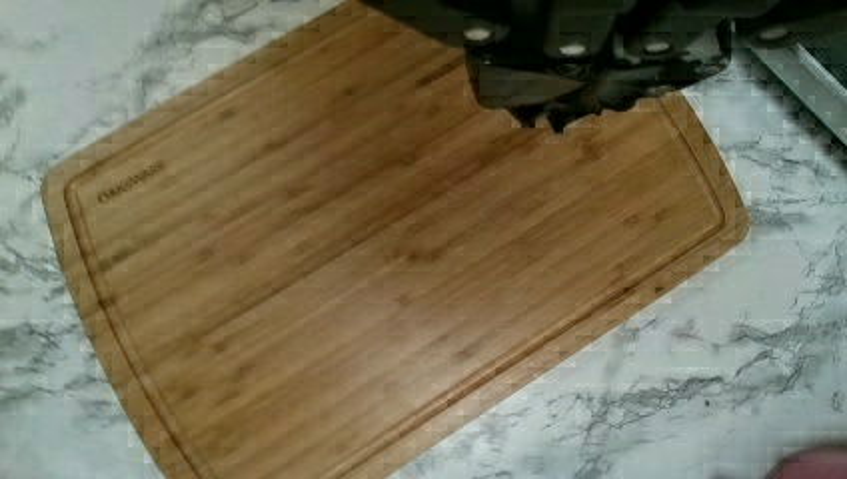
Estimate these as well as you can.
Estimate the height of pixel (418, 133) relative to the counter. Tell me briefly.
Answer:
Pixel (418, 133) is 1.5 centimetres above the counter.
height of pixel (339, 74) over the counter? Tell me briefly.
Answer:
Pixel (339, 74) is 1.6 centimetres above the counter.
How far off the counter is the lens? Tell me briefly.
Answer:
The camera is 41.6 centimetres above the counter.
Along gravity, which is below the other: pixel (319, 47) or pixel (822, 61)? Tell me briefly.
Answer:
The one that's lower is pixel (319, 47).
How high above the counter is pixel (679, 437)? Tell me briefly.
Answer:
Pixel (679, 437) is 0.0 centimetres above the counter.
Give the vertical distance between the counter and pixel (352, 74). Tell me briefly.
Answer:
Pixel (352, 74) is 1.6 centimetres above the counter.
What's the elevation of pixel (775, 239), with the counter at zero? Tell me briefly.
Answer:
Measured up from the counter, pixel (775, 239) is at 0.0 centimetres.
